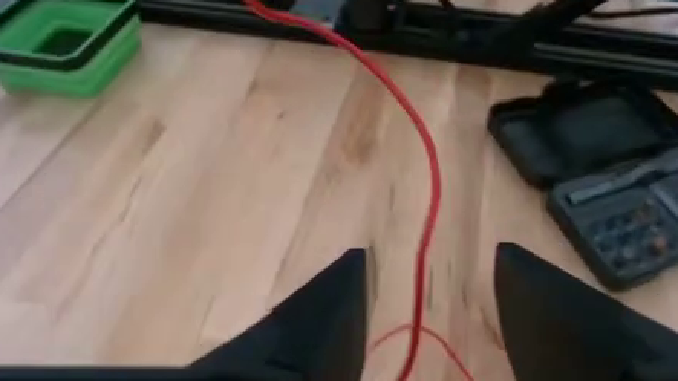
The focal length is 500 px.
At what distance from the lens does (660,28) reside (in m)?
0.51

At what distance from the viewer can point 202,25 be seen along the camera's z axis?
1.771 ft

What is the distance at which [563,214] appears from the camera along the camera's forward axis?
346 millimetres

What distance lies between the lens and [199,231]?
374mm

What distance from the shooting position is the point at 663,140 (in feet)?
1.30

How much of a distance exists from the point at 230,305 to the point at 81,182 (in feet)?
0.56

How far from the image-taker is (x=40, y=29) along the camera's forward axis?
518mm

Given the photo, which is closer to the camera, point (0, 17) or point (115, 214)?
point (115, 214)

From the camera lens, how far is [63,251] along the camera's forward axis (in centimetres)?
36.9

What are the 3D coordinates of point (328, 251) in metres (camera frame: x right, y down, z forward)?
(-0.007, 0.043, 0.355)

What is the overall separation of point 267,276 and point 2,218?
0.21 metres

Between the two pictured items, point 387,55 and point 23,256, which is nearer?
point 23,256

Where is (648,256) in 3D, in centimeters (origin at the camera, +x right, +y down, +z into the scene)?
(21.1, 4.5, 31.8)

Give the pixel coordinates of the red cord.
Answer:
(435, 176)

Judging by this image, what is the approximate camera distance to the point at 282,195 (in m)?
0.39

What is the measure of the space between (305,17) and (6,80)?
279 millimetres

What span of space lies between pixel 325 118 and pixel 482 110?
143 mm

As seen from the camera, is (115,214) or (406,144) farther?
(406,144)
